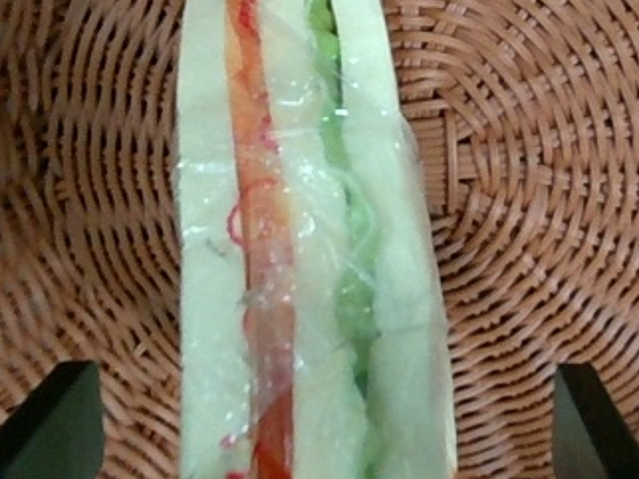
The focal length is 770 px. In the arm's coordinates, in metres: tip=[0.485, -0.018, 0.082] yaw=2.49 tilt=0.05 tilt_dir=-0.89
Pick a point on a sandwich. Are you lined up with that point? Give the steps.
Sandwich: at (308, 299)
Going straight down, the gripper lands at: (333, 374)
Offset right in the image ≈ -0.002 m
Offset up in the image ≈ 0.022 m
Image right, in the arm's axes = (cos(yaw), sin(yaw)) = (cos(2.49), sin(2.49)) = (-0.795, 0.606)
Image up, in the arm's axes = (-sin(yaw), cos(yaw)) = (-0.606, -0.795)
Move = offset right × image right + offset up × image up = -0.002 × (-0.795, 0.606) + 0.022 × (-0.606, -0.795) = (-0.012, -0.019) m
New position = tip + move = (0.485, -0.018) + (-0.012, -0.019) = (0.473, -0.037) m
Distance to move = √((-0.012)² + (-0.019)²) = 0.022 m
Lined up (within 0.02 m)? 0.022 ≥ 0.02, so no
